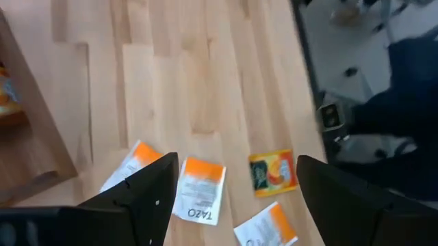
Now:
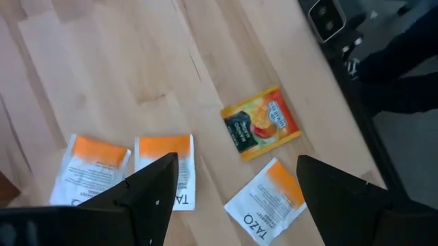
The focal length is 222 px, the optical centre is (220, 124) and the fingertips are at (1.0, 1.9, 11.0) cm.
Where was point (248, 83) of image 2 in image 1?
[271, 142]
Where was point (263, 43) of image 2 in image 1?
[286, 118]
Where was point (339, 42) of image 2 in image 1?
[334, 134]
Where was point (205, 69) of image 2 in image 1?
[245, 123]
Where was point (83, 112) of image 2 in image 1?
[149, 125]
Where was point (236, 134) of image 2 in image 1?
[255, 175]
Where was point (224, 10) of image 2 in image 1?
[266, 88]
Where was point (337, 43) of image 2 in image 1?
[333, 134]
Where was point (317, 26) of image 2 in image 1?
[323, 120]
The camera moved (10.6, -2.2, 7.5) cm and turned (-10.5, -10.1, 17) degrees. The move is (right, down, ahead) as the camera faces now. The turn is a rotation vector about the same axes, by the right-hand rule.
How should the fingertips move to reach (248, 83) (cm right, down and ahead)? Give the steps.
Match in image 1: (271, 142)
Lens distortion: small
With the camera's turn undone = (271, 142) rotated by (10.5, 10.1, -17) degrees = (312, 79)
Disparity in x = 312 - 248 = 64 px
Pixels from centre = 312 - 220 = 92 px
Depth = (focal length * move right - pixels from centre * move ahead) / disparity = (222 * 10.6 - 92 * 7.5) / 64 = (2353.2 - 690) / 64 = 1663.2 / 64 = 26.0 cm
Right of the camera = (x - centre x) * depth / focal length = (248 - 220) * 26.0 / 222 = 3.3 cm
Down from the camera = (y - centre y) * depth / focal length = (83 - 124) * 26.0 / 222 = -4.8 cm
Offset = (right, down, depth) - fingertips = (3.3, -4.8, 26.0) - (1.0, 1.9, 11.0) = (2.3, -6.7, 15.0) cm
Between the fingers? no
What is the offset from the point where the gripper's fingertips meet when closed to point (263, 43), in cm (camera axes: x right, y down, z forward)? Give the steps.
Match in image 1: (286, 118)
Lens distortion: small
With the camera's turn undone = (286, 118) rotated by (10.5, 10.1, -17) degrees = (322, 48)
Disparity in x = 322 - 263 = 59 px
Pixels from centre = 322 - 220 = 102 px
Depth = (focal length * move right - pixels from centre * move ahead) / disparity = (222 * 10.6 - 102 * 7.5) / 59 = (2353.2 - 765) / 59 = 1588.2 / 59 = 26.9 cm
Right of the camera ~ 5.1 cm
Down from the camera ~ -9.9 cm
Offset = (right, down, depth) - fingertips = (5.1, -9.9, 26.9) - (1.0, 1.9, 11.0) = (4.1, -11.8, 15.9) cm
Between the fingers? no
